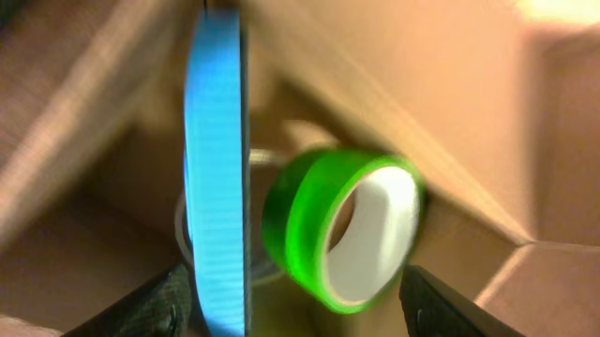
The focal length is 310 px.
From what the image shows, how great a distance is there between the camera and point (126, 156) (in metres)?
0.183

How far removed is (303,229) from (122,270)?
96 mm

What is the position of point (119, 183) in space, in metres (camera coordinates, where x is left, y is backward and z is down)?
(0.109, -0.186, 0.010)

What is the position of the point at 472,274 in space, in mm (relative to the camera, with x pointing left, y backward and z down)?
(-86, -148, 53)

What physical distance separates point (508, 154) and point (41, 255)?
0.222 m

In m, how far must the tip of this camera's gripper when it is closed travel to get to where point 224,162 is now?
0.046

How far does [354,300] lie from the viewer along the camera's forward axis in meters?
0.167

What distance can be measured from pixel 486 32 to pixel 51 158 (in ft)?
0.805

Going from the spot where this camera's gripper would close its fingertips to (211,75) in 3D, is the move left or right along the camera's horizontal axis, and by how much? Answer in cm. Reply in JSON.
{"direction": "left", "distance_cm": 2.8}

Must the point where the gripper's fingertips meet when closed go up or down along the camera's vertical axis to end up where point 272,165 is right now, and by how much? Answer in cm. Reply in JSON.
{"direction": "up", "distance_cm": 3.6}

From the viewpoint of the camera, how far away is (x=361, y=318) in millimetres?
186

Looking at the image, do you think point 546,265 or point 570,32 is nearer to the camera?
point 570,32

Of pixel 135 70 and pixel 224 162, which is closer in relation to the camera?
pixel 224 162

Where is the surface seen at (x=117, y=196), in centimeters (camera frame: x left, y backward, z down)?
(11.1, -18.7, 1.8)

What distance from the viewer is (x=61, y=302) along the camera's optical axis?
4.70 inches

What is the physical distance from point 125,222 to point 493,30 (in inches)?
9.31

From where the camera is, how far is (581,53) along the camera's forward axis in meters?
0.166

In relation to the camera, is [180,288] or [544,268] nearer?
[180,288]

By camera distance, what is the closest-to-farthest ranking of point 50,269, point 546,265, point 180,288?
point 180,288, point 50,269, point 546,265

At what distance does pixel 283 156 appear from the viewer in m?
0.199

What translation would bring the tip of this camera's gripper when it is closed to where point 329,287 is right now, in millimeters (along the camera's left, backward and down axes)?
(-17, -60, 27)

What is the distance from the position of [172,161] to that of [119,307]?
13.5 centimetres

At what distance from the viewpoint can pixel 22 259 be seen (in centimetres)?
12.6

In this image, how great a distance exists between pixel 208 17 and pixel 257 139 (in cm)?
9.9

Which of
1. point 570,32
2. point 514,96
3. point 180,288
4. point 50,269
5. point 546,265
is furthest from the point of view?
point 546,265

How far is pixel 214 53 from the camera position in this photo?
0.100 m

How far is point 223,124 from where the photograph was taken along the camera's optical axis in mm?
104
